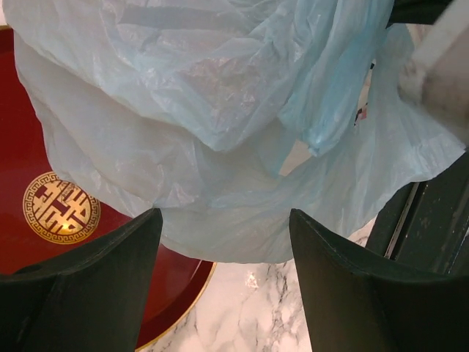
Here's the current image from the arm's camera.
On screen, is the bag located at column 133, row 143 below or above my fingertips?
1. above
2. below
1
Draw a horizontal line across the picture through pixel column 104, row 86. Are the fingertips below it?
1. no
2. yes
2
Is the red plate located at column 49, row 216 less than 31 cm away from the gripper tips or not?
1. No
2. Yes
2
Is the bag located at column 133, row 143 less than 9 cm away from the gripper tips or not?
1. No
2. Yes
2
